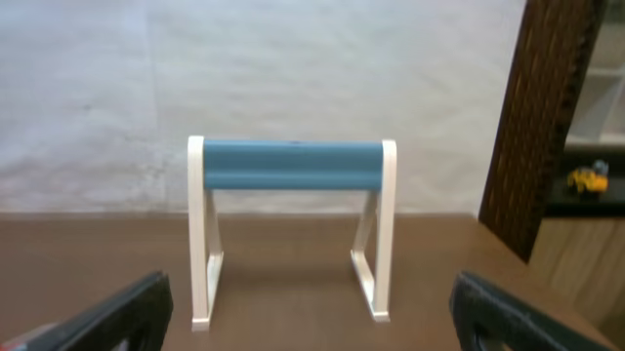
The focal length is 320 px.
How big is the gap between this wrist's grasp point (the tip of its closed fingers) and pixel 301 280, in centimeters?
52.2

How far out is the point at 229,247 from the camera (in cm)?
67.4

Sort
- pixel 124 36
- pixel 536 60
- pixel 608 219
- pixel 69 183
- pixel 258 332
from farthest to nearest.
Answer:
pixel 608 219
pixel 536 60
pixel 69 183
pixel 124 36
pixel 258 332

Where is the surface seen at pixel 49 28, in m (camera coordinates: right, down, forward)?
(-0.505, -0.289, 0.615)

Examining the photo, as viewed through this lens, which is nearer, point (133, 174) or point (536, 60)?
point (133, 174)

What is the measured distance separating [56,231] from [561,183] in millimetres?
1529

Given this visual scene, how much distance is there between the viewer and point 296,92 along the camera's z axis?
2.314 ft

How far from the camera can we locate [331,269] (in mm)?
629

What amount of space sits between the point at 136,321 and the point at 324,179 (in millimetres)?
400

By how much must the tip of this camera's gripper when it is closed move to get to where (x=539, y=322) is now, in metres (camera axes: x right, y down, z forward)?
(0.048, 0.000, -0.032)

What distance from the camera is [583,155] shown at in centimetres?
133.1

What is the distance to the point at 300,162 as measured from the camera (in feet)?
1.521

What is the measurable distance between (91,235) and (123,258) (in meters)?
0.125

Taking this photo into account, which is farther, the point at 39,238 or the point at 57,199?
the point at 57,199

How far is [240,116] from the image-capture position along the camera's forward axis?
0.713 metres

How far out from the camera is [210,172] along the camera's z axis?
0.452 meters

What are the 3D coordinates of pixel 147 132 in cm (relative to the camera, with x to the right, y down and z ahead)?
(-35.8, -10.1, 70.4)

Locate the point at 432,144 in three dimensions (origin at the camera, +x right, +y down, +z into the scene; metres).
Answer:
(0.300, -0.082, 0.787)

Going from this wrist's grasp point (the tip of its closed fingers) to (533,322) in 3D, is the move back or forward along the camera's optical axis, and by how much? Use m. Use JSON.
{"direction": "back", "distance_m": 0.032}

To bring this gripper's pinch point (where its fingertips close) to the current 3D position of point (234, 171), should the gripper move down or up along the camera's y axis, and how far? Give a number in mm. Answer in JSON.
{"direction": "up", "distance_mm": 40}

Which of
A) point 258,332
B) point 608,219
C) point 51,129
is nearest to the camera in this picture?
point 258,332

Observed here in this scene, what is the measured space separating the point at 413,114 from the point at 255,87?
36.9 centimetres

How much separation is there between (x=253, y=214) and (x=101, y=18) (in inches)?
20.25

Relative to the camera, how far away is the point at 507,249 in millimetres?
726

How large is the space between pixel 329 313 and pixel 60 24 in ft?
2.423

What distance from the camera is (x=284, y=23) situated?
651mm

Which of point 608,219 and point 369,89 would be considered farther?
point 608,219
